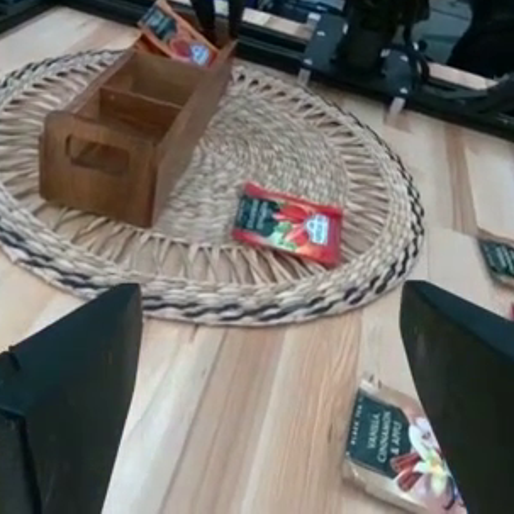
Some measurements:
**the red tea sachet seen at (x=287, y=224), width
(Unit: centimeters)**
7

